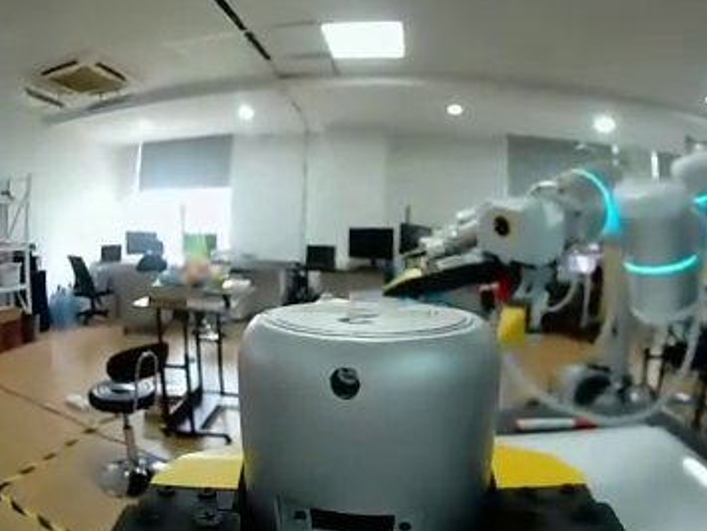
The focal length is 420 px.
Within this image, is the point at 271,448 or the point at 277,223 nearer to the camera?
the point at 271,448

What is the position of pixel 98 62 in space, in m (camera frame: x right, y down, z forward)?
(-2.272, -1.774, 2.899)

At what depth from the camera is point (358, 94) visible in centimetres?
394.4

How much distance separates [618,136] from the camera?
4298mm

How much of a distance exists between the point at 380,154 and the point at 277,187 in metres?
1.251

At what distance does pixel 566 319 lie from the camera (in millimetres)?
4209

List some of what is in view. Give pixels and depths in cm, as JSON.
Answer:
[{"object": "probe", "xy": [366, 394], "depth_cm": 6.6}]

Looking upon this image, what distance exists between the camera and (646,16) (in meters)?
1.944

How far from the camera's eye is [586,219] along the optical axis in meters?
0.449

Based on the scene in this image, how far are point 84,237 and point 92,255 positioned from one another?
0.271 m

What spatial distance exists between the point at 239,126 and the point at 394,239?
2295 millimetres

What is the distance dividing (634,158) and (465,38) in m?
2.964

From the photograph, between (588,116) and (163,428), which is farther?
(588,116)

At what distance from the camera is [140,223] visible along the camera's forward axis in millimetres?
4919

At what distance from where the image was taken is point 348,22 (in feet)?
8.769

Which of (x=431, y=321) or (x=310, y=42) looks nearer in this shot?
(x=431, y=321)

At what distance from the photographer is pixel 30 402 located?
2054 millimetres

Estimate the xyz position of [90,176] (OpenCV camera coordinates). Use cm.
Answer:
(-348.2, -117.2, 468.7)
